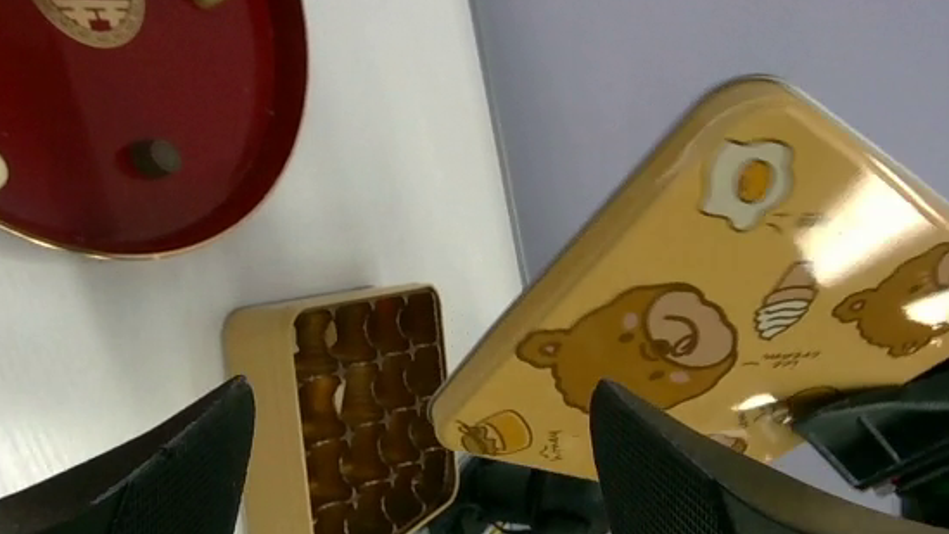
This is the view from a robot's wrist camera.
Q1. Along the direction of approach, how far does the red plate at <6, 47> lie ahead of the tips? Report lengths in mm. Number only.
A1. 219

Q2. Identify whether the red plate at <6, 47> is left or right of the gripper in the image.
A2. left

